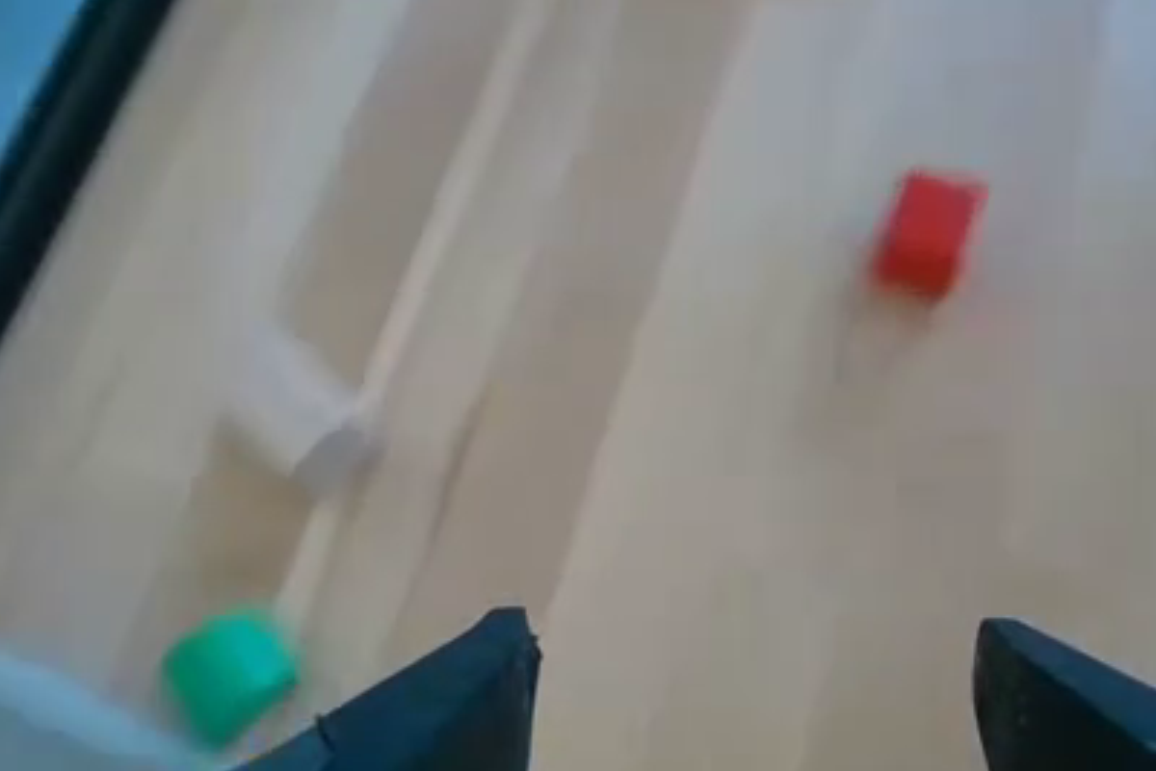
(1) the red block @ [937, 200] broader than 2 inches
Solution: no
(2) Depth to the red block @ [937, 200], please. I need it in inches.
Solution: approx. 13.1 inches
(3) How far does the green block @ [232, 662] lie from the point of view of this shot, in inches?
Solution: approx. 12.0 inches
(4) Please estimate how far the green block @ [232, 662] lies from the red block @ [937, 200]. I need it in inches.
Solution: approx. 11.3 inches
